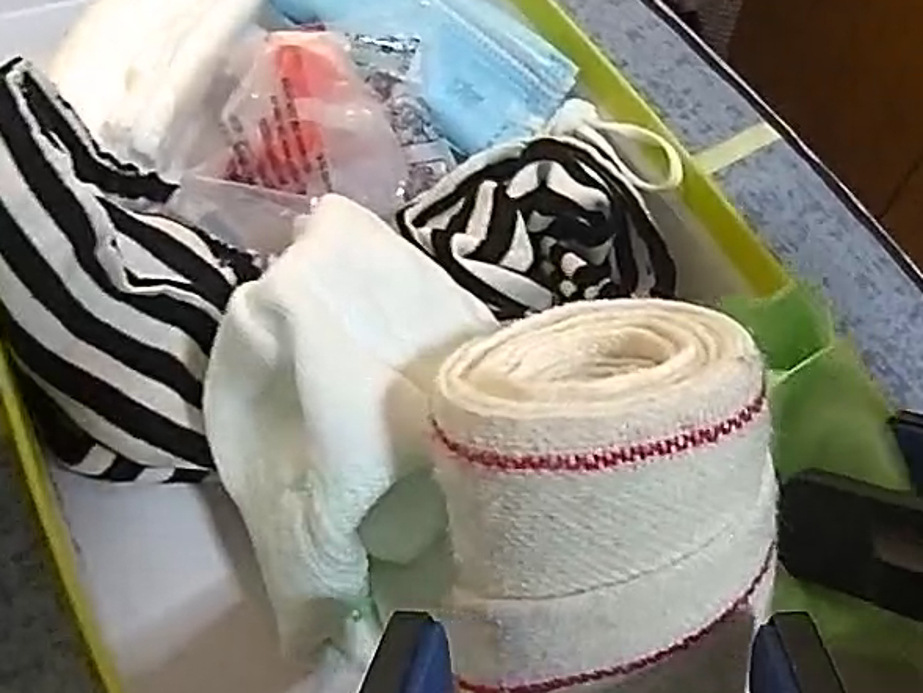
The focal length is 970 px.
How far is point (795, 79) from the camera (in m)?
1.03
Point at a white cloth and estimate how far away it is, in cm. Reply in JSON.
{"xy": [600, 442], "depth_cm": 11.3}
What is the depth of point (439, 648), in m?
0.11
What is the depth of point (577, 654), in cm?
11.6
